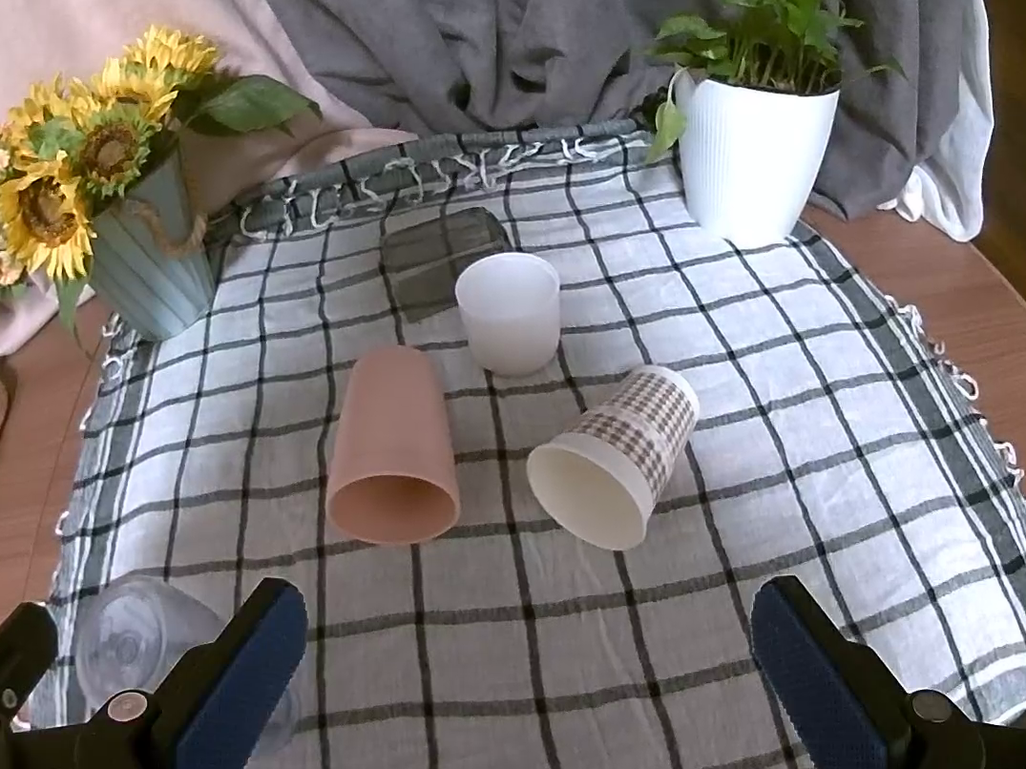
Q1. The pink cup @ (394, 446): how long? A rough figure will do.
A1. 12 cm

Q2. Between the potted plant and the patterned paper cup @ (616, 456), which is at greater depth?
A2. the potted plant

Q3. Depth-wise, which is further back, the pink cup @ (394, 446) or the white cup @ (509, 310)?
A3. the white cup

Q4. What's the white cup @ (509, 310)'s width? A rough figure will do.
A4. 6 cm

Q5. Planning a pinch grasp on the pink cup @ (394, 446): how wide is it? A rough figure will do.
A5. 7 cm

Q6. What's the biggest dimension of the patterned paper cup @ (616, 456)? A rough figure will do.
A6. 10 cm

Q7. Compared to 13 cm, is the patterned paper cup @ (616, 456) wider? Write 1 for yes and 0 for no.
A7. 0

